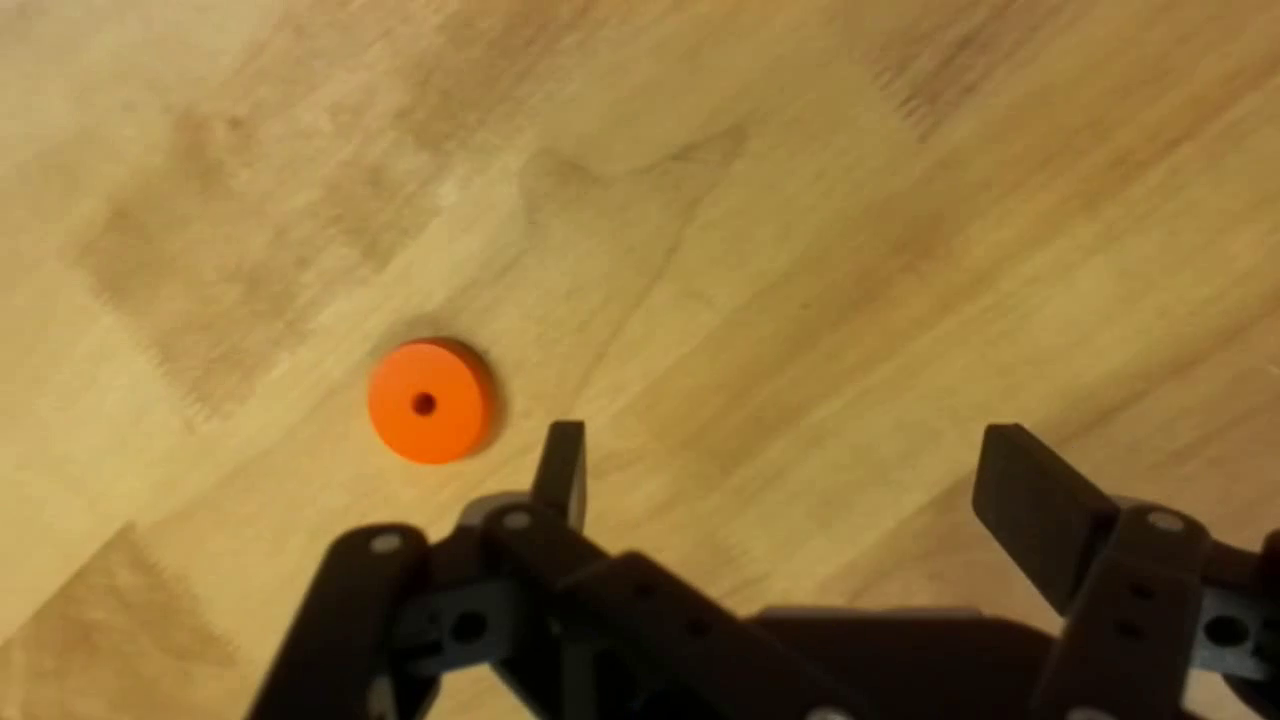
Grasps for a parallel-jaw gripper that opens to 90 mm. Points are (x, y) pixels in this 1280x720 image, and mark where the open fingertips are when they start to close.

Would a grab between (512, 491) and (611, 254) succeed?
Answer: No

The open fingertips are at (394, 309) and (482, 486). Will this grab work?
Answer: Yes

